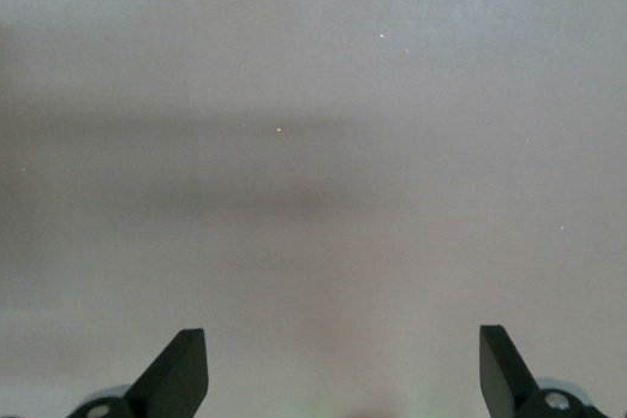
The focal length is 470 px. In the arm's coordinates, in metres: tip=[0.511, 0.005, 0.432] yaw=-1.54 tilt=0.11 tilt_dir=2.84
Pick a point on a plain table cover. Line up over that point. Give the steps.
Plain table cover: at (371, 117)
Going straight down, the gripper lands at: (374, 137)
Gap right in the picture ~ -0.003 m
Gap up in the picture ~ 0.025 m
Picture right, in the arm's axes = (cos(yaw), sin(yaw)) = (cos(-1.54), sin(-1.54)) = (0.031, -1.000)
Picture up, in the arm's axes = (-sin(yaw), cos(yaw)) = (1.000, 0.031)
Move = gap right * picture right + gap up * picture up = -0.003 * (0.031, -1.000) + 0.025 * (1.000, 0.031) = (0.025, 0.004) m
Target = tip + move = (0.511, 0.005) + (0.025, 0.004) = (0.536, 0.009) m
Distance to move = sqrt(0.025**2 + 0.004**2) = 0.025 m
Lined up to begin with (within 0.02 m)? 0.025 >= 0.02, so no
